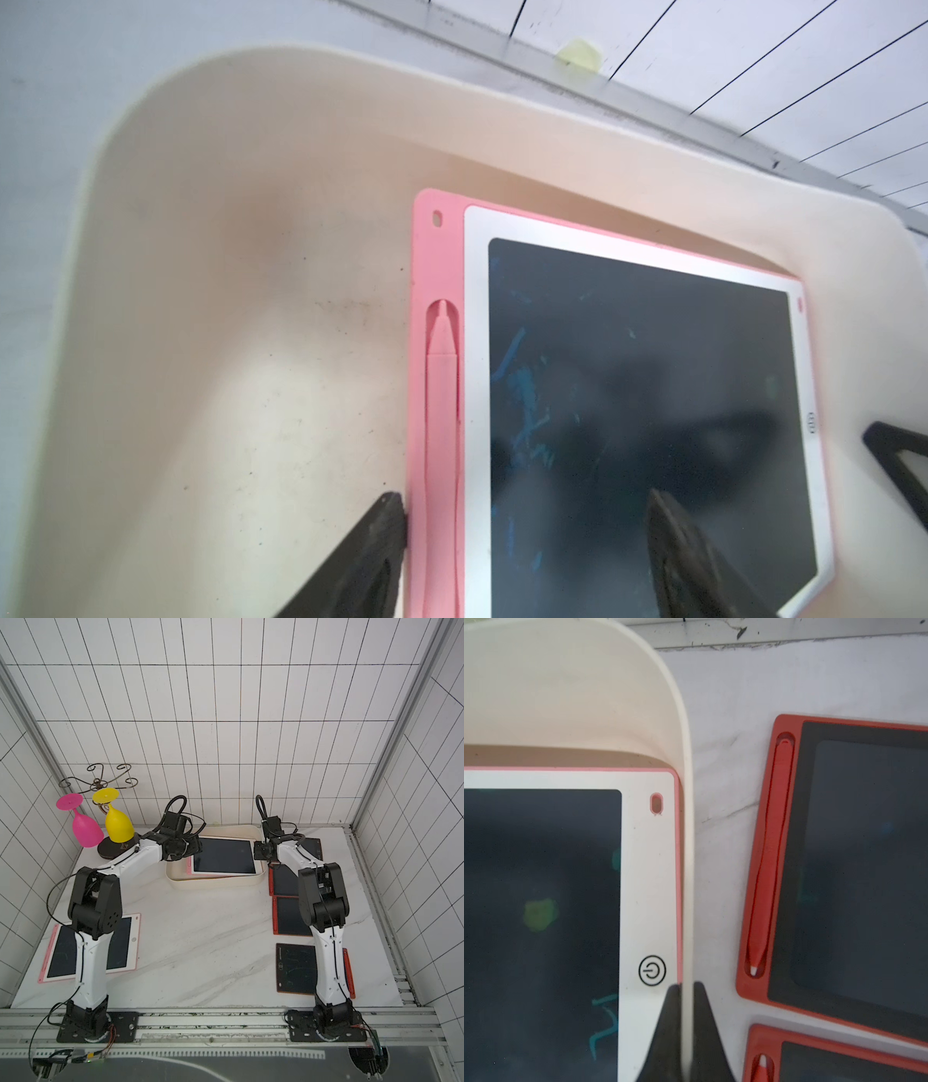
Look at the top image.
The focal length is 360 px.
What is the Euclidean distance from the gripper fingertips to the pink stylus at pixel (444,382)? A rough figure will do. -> The fingertips are 4 centimetres from the pink stylus at pixel (444,382).
